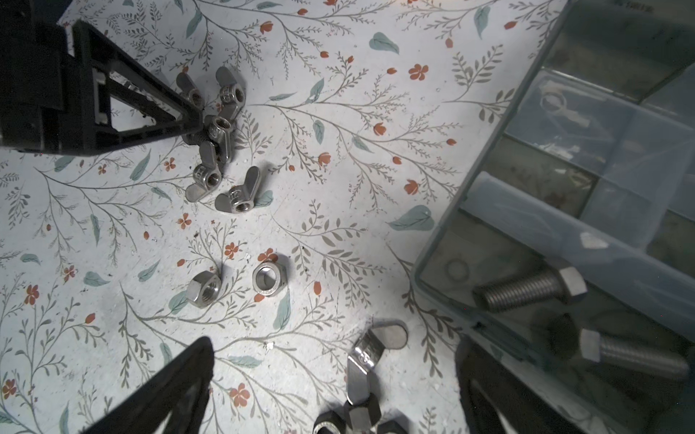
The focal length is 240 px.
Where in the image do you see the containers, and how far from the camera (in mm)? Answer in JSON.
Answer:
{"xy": [526, 209], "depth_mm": 129}

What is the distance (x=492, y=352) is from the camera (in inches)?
6.24

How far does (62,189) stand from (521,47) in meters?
0.474

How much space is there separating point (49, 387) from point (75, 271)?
9.5cm

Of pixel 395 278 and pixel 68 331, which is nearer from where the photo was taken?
pixel 395 278

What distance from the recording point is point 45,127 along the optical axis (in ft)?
0.411

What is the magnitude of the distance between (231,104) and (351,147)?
125mm

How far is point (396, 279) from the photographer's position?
0.181 m

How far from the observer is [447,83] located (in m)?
0.208

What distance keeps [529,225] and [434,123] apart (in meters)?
0.102

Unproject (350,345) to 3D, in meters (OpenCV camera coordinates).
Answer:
(0.011, 0.091, 0.177)

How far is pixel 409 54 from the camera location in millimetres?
222

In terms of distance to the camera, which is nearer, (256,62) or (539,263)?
(539,263)

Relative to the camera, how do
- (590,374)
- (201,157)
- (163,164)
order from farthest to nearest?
(163,164)
(201,157)
(590,374)

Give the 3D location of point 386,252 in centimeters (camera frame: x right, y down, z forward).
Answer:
(3.9, 3.0, 18.6)

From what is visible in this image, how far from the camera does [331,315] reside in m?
0.184

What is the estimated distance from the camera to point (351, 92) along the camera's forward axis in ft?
0.738

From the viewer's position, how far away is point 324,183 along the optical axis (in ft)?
0.688
